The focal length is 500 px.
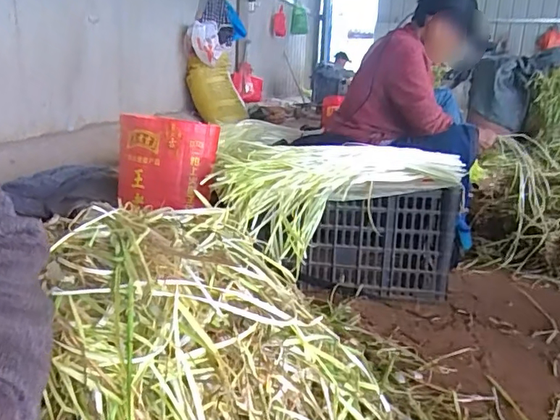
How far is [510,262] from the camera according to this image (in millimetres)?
1558

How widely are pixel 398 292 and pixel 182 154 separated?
661mm

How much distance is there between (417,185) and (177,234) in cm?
77.0

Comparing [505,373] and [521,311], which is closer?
[505,373]

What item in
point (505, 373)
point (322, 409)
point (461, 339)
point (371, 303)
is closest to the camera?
point (322, 409)

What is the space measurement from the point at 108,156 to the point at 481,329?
6.495 ft

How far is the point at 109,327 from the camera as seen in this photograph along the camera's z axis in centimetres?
51.4

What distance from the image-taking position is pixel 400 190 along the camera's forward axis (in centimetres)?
122.6

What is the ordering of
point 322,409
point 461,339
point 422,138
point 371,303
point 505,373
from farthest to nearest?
point 422,138 > point 371,303 > point 461,339 > point 505,373 > point 322,409

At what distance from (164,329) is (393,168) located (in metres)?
0.879

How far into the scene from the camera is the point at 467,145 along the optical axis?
1529mm

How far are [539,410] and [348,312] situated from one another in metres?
0.416

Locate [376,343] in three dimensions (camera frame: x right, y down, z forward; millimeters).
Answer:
(194, 271, 1033)

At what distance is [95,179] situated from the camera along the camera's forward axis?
184.4 centimetres

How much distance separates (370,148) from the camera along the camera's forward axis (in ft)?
4.142

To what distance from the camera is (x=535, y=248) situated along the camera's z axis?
1541mm

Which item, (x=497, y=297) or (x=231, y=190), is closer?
(x=231, y=190)

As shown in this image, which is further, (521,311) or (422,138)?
(422,138)

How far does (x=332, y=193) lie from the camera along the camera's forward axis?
1213 millimetres

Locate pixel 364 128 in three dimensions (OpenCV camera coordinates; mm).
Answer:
(277, -268, 1674)

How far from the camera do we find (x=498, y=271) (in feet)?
5.044

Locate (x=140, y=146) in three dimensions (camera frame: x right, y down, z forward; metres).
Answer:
(-0.387, -0.176, 1.384)

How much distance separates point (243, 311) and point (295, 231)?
1.924ft
